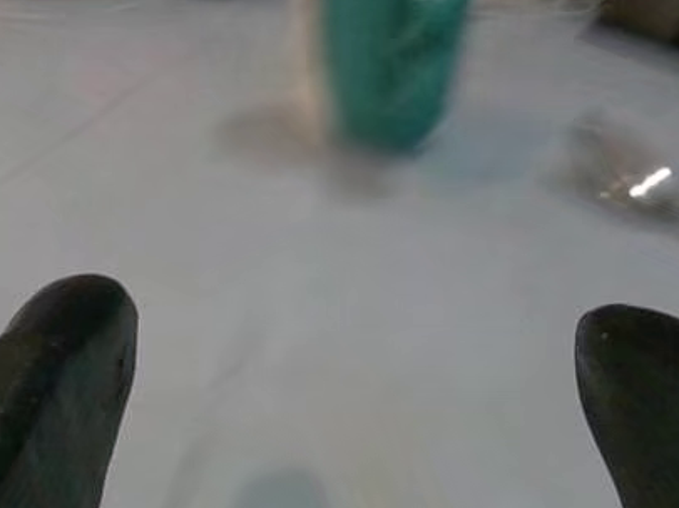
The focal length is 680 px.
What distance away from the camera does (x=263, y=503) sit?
141 millimetres

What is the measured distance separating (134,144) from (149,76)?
9.7 cm

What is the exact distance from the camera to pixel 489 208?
10.90 inches

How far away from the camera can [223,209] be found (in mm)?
252

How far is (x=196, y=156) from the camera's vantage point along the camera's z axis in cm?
29.0

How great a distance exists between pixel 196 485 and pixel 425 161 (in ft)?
0.664

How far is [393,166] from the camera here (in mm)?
301

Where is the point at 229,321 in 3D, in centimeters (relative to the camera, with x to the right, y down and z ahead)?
(-3.2, 2.0, 19.4)

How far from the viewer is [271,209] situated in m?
0.256

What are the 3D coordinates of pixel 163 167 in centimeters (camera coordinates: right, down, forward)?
(-7.3, -3.5, 27.7)

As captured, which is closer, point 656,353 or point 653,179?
point 656,353

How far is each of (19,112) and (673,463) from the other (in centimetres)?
31.4

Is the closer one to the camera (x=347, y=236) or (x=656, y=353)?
(x=656, y=353)

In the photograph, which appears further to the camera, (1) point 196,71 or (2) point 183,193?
(1) point 196,71

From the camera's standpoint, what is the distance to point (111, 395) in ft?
0.287

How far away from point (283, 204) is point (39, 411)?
0.199m

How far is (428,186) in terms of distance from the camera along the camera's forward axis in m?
0.288

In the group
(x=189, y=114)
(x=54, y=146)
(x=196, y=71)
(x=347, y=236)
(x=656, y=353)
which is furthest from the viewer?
(x=196, y=71)

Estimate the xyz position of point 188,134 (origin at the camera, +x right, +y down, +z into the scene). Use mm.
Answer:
(-70, -55, 311)

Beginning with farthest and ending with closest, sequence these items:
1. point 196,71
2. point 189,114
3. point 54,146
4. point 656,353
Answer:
point 196,71, point 189,114, point 54,146, point 656,353

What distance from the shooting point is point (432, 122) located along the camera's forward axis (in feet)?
0.928

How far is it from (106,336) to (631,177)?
259 mm
